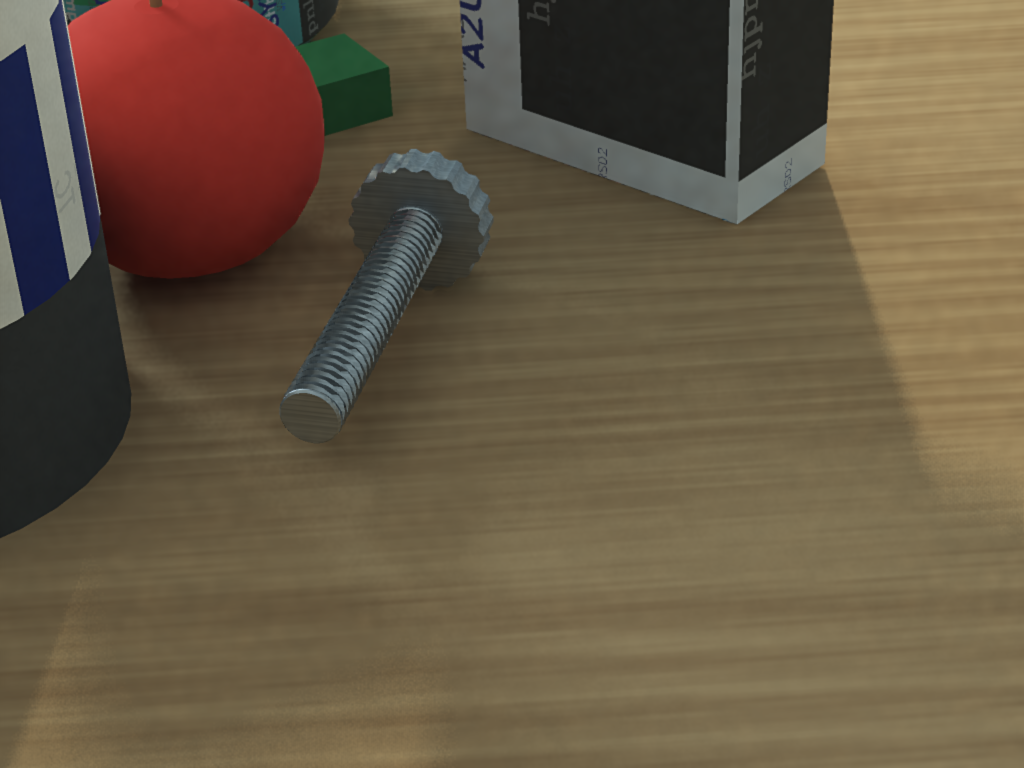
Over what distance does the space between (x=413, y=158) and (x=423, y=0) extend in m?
0.151

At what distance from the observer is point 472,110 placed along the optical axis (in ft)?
1.535

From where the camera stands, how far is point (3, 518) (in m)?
0.346

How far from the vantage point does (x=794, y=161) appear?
43.9cm

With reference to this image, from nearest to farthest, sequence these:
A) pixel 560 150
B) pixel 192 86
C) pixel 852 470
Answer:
pixel 852 470 < pixel 192 86 < pixel 560 150

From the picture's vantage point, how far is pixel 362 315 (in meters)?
0.369

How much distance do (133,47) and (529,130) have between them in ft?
0.349

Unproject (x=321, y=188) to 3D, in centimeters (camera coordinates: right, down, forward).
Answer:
(-4.4, -4.5, 45.2)

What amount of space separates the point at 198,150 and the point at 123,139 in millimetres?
15

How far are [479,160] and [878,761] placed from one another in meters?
0.208

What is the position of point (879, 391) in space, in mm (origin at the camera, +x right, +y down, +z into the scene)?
(70, 1, 375)

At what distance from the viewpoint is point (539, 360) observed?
15.30 inches

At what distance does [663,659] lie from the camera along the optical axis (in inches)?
12.41

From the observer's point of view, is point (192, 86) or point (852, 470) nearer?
point (852, 470)

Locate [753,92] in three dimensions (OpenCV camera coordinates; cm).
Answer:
(5.1, -6.1, 41.5)

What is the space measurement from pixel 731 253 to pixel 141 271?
0.124 metres

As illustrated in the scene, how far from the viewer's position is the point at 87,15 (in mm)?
402

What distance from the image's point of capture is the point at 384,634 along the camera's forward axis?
0.323m

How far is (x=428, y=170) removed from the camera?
15.60 inches

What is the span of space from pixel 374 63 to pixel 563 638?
0.656 ft

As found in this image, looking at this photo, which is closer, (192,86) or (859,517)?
(859,517)

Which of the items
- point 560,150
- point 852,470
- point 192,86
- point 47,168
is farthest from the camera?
point 560,150
